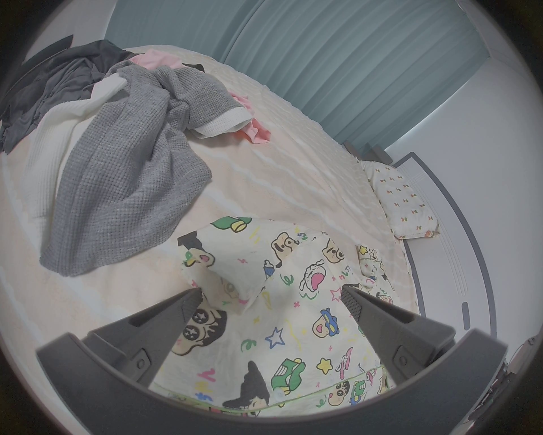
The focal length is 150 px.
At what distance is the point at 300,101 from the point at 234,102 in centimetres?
116.8

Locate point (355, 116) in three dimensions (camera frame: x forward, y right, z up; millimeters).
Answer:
(1046, 769, 910)

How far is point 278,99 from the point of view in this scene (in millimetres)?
682

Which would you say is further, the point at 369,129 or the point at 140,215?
the point at 369,129

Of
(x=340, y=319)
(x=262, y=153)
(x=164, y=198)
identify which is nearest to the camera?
(x=164, y=198)

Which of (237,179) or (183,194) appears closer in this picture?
(183,194)

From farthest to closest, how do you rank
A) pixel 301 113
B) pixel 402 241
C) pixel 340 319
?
pixel 301 113 > pixel 402 241 > pixel 340 319

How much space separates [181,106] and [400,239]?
1056 millimetres

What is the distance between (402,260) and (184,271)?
910 millimetres

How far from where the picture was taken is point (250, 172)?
0.770 ft

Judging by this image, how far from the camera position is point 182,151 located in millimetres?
148

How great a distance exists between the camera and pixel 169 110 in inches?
5.44

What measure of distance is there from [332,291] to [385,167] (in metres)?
1.156

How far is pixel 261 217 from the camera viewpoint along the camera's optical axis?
19.6 centimetres

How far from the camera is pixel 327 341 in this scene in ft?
0.491

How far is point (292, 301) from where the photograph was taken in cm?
15.4

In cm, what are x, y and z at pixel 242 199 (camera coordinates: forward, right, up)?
(19.4, -3.9, 2.5)

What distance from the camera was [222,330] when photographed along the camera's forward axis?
3.30 inches

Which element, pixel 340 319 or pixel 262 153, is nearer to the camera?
pixel 340 319

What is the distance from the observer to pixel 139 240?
3.67 inches

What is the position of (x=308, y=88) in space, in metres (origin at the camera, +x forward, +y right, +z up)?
(0.910, 0.298, 1.025)

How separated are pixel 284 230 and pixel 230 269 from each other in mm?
90

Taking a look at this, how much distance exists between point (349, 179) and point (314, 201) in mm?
414
